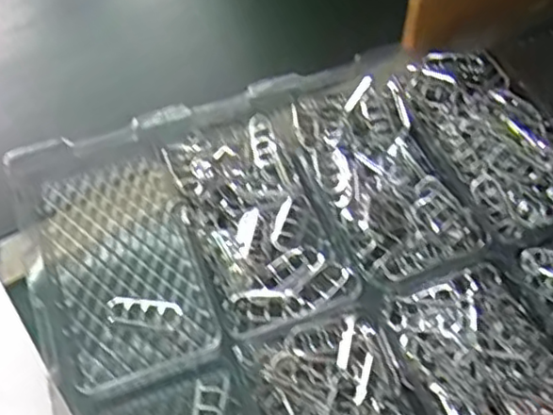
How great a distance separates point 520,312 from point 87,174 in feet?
1.161

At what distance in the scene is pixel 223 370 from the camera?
0.453 meters

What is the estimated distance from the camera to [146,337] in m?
0.473

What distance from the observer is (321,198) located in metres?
0.519

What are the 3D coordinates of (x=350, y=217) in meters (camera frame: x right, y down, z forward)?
(0.056, 0.007, 0.504)

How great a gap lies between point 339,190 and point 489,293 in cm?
13.5

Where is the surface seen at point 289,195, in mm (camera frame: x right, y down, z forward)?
(10, -9, 521)

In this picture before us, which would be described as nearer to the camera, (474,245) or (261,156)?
(474,245)

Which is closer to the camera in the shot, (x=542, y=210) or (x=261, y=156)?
(x=542, y=210)

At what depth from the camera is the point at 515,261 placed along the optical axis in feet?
1.553

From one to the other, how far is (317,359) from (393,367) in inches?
2.01

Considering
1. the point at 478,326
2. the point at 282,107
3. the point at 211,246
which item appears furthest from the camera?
the point at 282,107

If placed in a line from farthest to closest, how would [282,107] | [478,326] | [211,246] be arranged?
1. [282,107]
2. [211,246]
3. [478,326]

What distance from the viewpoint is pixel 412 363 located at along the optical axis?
0.439m

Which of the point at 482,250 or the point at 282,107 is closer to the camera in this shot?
the point at 482,250

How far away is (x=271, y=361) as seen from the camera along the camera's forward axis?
17.27 inches

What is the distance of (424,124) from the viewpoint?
0.548 meters

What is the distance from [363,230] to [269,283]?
7.9 cm

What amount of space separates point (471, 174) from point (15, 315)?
355mm

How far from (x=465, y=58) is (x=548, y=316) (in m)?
0.250

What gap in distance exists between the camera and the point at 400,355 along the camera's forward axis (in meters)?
0.446

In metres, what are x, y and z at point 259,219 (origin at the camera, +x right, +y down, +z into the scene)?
(-0.013, 0.009, 0.509)

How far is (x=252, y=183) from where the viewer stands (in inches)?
20.97
